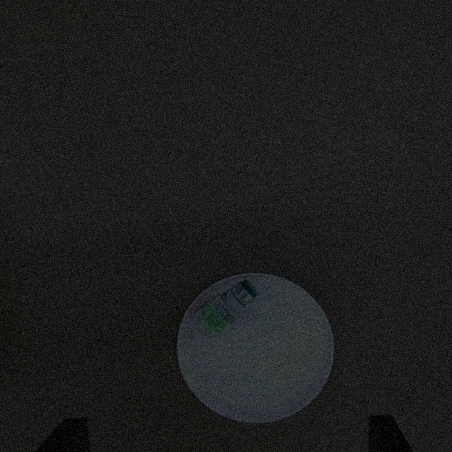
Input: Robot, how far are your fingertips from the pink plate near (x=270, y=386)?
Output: approx. 42.4 centimetres
